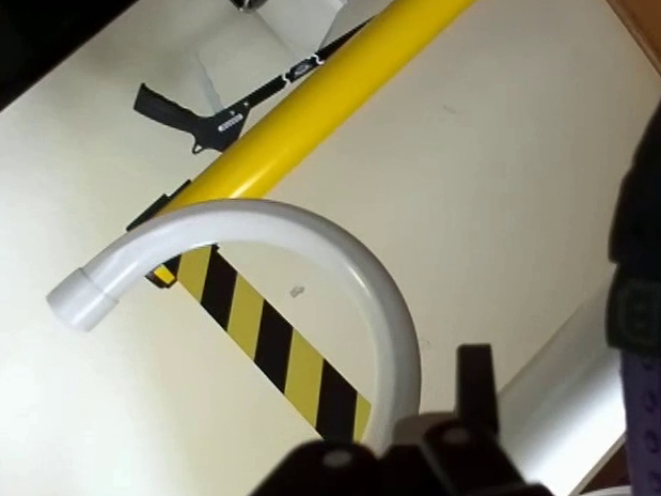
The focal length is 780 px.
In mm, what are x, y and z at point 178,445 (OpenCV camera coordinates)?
(-277, 369, 1508)

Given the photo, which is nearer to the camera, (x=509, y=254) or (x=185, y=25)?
(x=185, y=25)

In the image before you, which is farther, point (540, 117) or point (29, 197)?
point (540, 117)

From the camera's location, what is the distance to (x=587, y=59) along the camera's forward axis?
1678 mm

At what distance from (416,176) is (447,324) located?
30.9cm

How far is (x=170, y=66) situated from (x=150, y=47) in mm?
45

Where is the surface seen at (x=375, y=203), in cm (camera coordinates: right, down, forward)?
(9.2, -8.8, 157.3)

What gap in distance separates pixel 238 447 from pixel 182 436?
0.106 metres

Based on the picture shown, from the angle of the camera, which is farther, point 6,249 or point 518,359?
point 518,359

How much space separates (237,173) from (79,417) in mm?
768

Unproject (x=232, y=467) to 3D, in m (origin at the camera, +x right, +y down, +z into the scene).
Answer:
(-0.184, 0.422, 1.530)

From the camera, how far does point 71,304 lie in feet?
0.924

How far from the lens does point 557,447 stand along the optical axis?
227 mm

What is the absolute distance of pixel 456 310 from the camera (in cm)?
160.5

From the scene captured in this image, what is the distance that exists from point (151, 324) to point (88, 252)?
6.45 inches

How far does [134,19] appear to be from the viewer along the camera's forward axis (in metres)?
1.468

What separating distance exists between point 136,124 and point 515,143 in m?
0.743

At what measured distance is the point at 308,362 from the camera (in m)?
0.721

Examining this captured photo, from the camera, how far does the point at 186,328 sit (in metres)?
1.501

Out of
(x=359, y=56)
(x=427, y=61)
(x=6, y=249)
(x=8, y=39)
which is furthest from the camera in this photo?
(x=427, y=61)

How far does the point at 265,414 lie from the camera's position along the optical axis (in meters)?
1.536

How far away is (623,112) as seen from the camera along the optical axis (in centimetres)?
169.6

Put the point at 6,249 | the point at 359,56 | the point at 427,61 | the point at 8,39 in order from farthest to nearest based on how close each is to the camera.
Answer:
the point at 427,61
the point at 6,249
the point at 8,39
the point at 359,56
